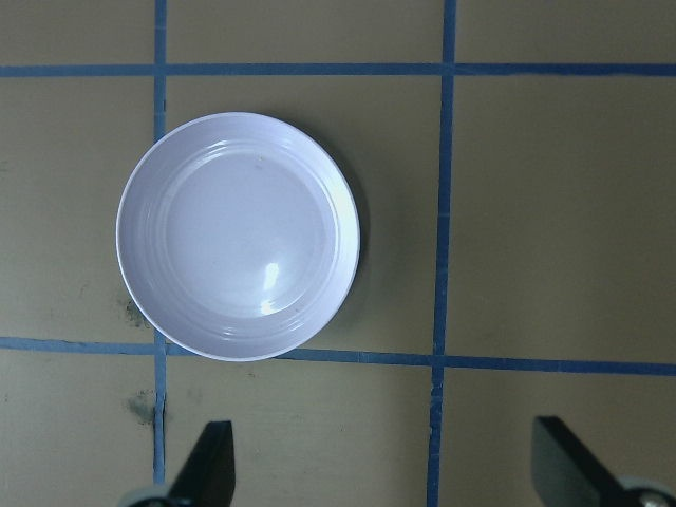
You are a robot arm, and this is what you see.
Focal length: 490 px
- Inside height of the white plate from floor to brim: 0.9 inches
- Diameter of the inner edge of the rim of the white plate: 7.5 inches
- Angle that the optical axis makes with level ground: 84°
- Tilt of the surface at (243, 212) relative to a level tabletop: 1°
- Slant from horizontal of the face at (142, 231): 35°
